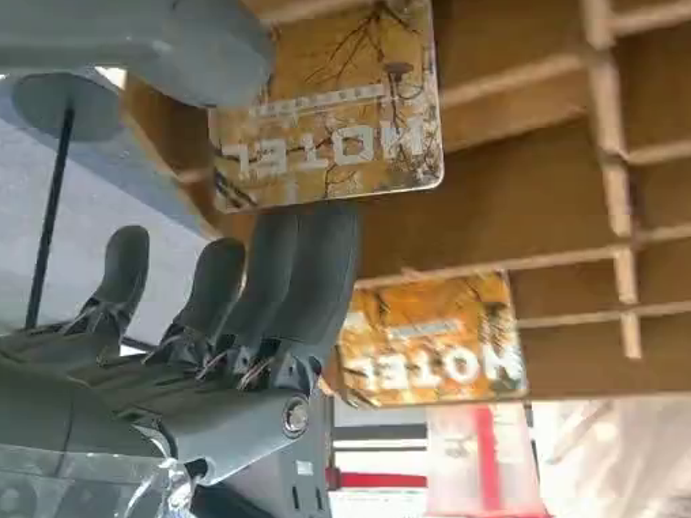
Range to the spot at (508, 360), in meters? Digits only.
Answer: 0.180
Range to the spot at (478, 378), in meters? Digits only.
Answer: 0.183
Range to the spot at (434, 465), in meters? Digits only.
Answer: 0.437
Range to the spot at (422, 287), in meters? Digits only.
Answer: 0.190
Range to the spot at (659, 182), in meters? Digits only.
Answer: 0.161
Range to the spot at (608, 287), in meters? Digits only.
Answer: 0.178
